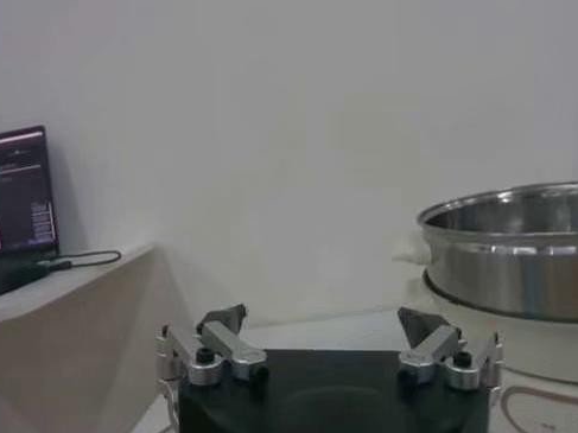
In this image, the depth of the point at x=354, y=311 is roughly 30 inches.
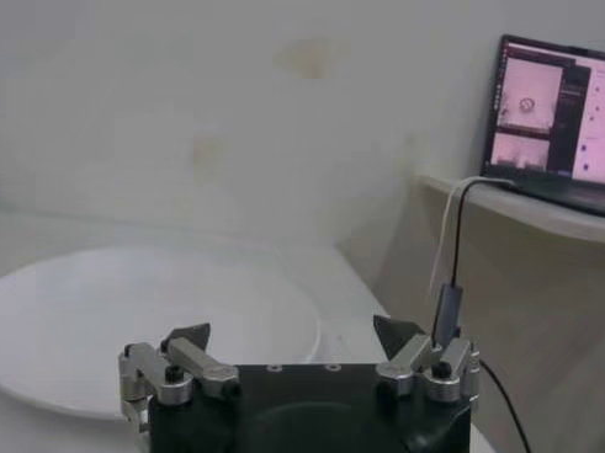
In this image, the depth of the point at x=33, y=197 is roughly 26 inches.
